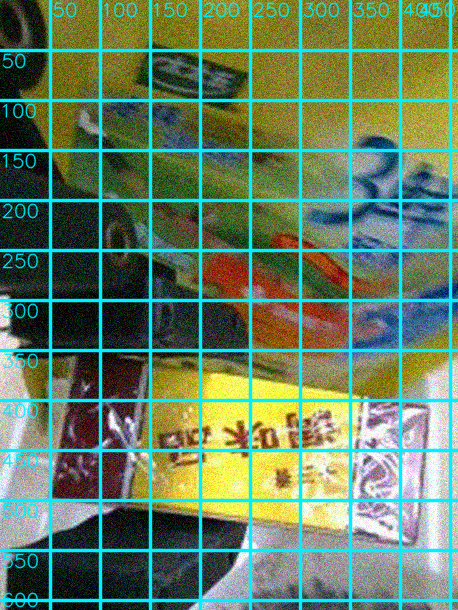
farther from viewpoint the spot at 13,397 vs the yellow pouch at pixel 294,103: spot at 13,397
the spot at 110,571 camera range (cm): 6.9
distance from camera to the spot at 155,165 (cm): 11.0
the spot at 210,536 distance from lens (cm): 8.3
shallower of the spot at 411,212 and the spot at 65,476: spot at 65,476
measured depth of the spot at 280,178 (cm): 11.3
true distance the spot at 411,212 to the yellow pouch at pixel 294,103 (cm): 3.6
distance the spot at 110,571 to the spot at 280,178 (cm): 8.0
